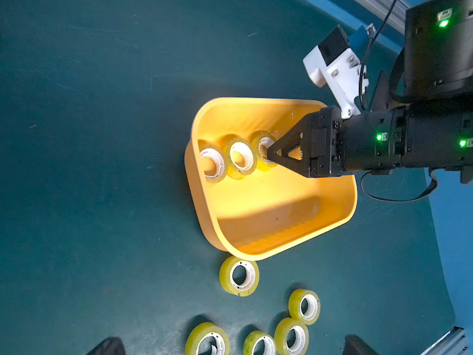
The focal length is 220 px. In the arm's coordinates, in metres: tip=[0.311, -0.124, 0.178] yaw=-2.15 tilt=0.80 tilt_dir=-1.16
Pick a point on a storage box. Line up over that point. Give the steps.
Storage box: pixel (263, 218)
Spot straight below the gripper: (157, 285)
Offset right in the picture ~ 0.138 m
Offset up in the picture ~ 0.074 m
Picture right, in the arm's axes = (cos(yaw), sin(yaw)) = (cos(-2.15), sin(-2.15)) = (-0.547, -0.837)
Picture up, in the arm's axes = (-sin(yaw), cos(yaw)) = (0.837, -0.547)
Move = offset right * picture right + offset up * picture up = 0.138 * (-0.547, -0.837) + 0.074 * (0.837, -0.547) = (-0.014, -0.156) m
Goal = tip + move = (0.311, -0.124) + (-0.014, -0.156) = (0.297, -0.280) m
Distance to move = sqrt((-0.014)**2 + (-0.156)**2) = 0.157 m
Lined up before moving (within 0.02 m)? 0.157 >= 0.02, so no
